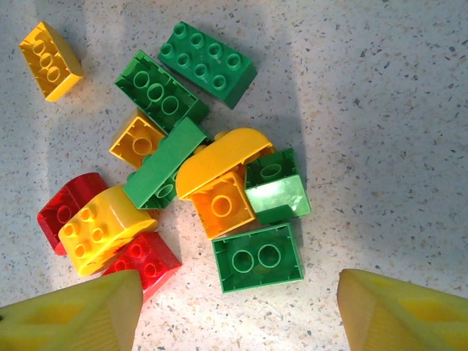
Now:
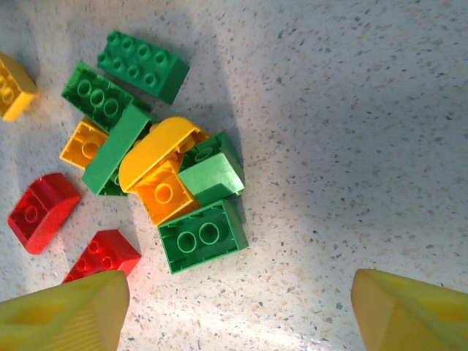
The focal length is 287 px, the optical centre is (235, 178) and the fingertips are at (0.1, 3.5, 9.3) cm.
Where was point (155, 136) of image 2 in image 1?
[222, 145]
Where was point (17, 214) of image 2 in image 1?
[48, 211]
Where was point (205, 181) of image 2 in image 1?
[272, 201]
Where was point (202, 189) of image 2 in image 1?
[266, 208]
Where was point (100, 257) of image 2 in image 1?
[143, 263]
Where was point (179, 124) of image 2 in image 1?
[252, 137]
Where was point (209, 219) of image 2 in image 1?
[270, 240]
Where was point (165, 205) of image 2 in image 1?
[222, 219]
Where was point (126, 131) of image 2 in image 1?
[188, 136]
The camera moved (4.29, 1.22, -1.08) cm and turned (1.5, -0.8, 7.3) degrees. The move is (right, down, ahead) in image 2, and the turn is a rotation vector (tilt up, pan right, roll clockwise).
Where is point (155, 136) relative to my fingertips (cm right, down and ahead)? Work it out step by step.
In image 1: (222, 145)
Lens distortion: small
With the camera's turn undone = (222, 145) rotated by (-1.5, 0.8, -7.3) degrees = (222, 154)
Disparity in x = 222 − 155 = 67 px
Pixels from centre = 222 − 235 = -13 px
Depth = (focal length × move right − pixels from centre × move ahead) / disparity = (287 × 4.29 − (-13) × (-1.08)) / 67 = (1231.23 − 14.04) / 67 = 1217.19 / 67 = 18.2 cm
Right of the camera = (x − centre x) × depth / focal length = (155 − 235) × 18.2 / 287 = -5.1 cm
Down from the camera = (y − centre y) × depth / focal length = (136 − 178) × 18.2 / 287 = -2.7 cm
Offset = (right, down, depth) − fingertips = (-5.1, -2.7, 18.2) − (0.1, 3.5, 9.3) = (-5.2, -6.2, 8.9) cm
Would closing now pinch that exact spot? no
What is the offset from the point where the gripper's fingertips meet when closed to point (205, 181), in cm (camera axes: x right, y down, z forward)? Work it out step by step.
In image 1: (272, 201)
Lens distortion: small
With the camera's turn undone = (272, 201) rotated by (-1.5, 0.8, -7.3) degrees = (279, 203)
Disparity in x = 279 − 205 = 74 px
Pixels from centre = 279 − 235 = 44 px
Depth = (focal length × move right − pixels from centre × move ahead) / disparity = (287 × 4.29 − 44 × (-1.08)) / 74 = (1231.23 − (-47.52)) / 74 = 1278.75 / 74 = 17.3 cm
Right of the camera = (x − centre x) × depth / focal length = (205 − 235) × 17.3 / 287 = -1.8 cm
Down from the camera = (y − centre y) × depth / focal length = (181 − 178) × 17.3 / 287 = 0.2 cm
Offset = (right, down, depth) − fingertips = (-1.8, 0.2, 17.3) − (0.1, 3.5, 9.3) = (-1.9, -3.3, 8.0) cm
Would closing now pinch that exact spot? no
